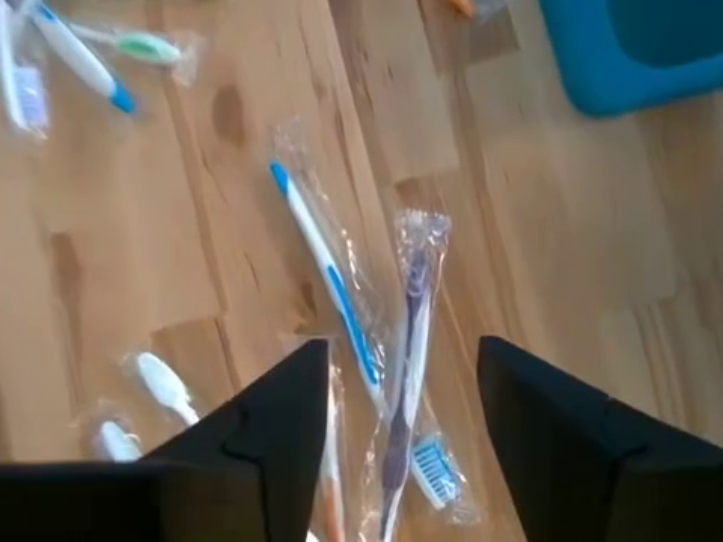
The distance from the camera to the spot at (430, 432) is 23.3 centimeters.
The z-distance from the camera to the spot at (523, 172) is 23.8 centimeters.
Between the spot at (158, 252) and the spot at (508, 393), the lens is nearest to the spot at (508, 393).
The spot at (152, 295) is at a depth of 24.9 centimeters.
